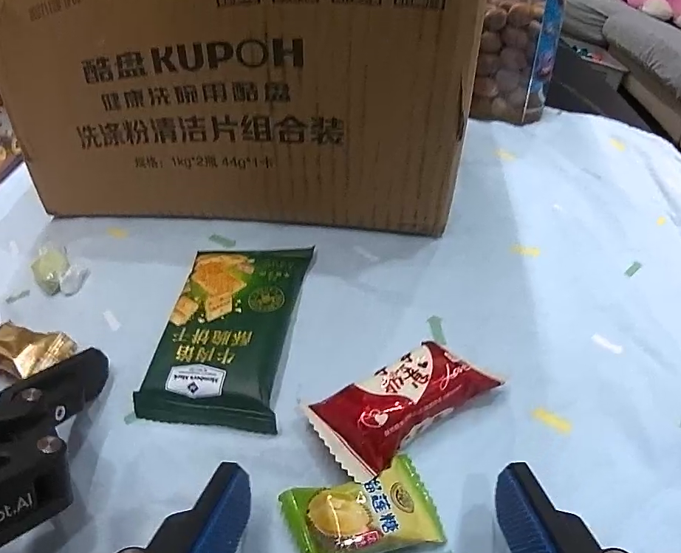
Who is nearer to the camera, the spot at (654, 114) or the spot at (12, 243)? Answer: spot at (12, 243)
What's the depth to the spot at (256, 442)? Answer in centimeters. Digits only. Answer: 13.7
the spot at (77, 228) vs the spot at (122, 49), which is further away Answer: spot at (77, 228)
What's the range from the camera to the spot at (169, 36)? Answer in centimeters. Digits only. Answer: 15.4
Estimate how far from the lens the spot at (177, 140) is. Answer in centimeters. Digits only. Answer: 19.0
